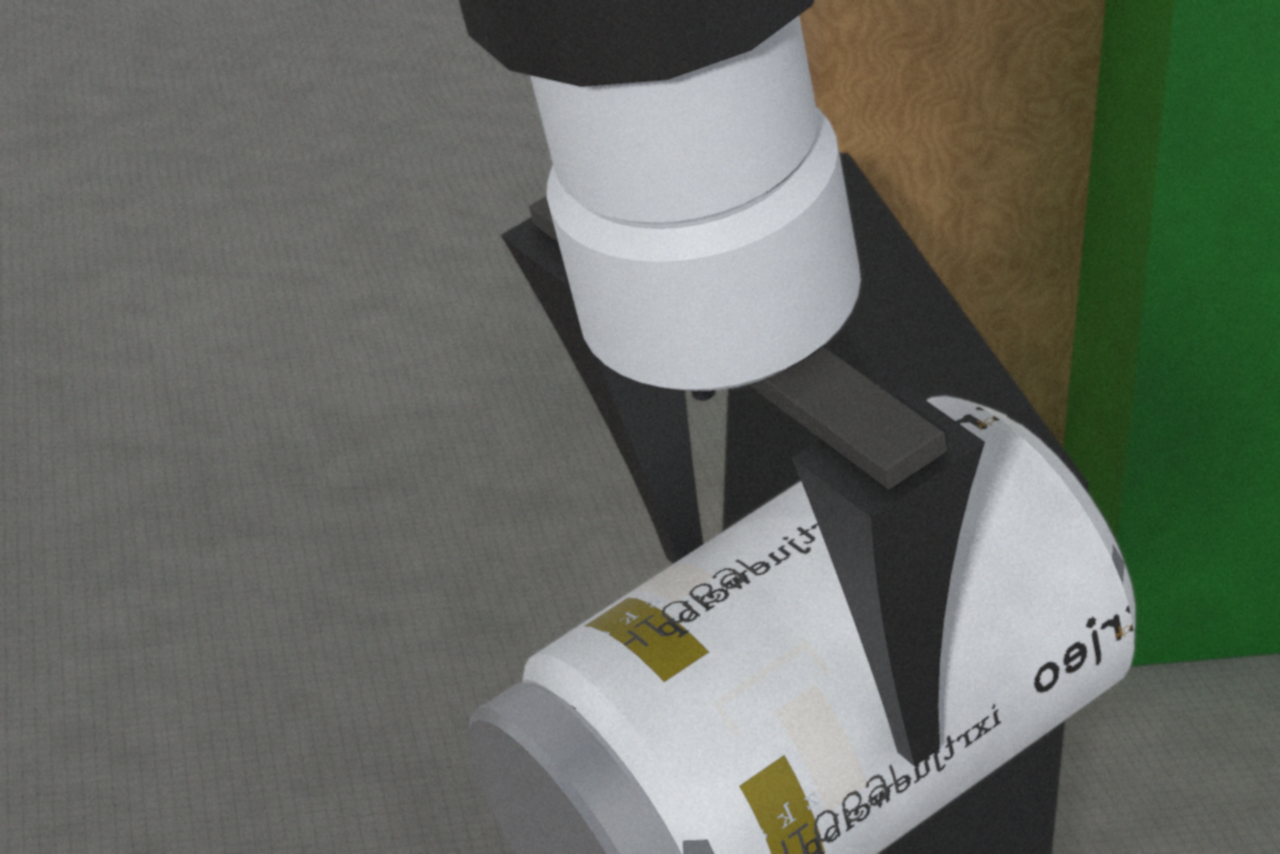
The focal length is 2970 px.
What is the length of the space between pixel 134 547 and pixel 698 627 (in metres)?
2.501

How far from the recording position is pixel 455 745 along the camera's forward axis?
2.774 meters

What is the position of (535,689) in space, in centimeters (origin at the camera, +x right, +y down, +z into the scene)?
(-2.4, 5.9, 67.0)

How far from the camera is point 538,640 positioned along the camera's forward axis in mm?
2952

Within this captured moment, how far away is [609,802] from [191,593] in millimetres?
2419

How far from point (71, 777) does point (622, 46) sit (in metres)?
2.265

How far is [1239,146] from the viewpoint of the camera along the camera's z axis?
269.8cm

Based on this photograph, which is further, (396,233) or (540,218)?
(396,233)

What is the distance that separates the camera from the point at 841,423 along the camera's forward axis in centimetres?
59.4

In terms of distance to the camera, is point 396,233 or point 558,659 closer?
point 558,659

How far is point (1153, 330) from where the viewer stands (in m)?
2.765

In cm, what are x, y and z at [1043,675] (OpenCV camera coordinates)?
(9.3, 5.7, 68.6)

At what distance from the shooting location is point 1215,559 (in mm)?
2891

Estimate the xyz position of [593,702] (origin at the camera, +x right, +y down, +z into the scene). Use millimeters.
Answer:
(-10, 61, 658)

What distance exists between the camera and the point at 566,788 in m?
0.648

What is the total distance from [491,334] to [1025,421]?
66.60 inches

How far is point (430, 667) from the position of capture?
114.20 inches

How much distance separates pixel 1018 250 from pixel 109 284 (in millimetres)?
1326

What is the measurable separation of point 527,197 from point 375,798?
148.1cm

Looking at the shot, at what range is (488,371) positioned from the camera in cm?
351.7
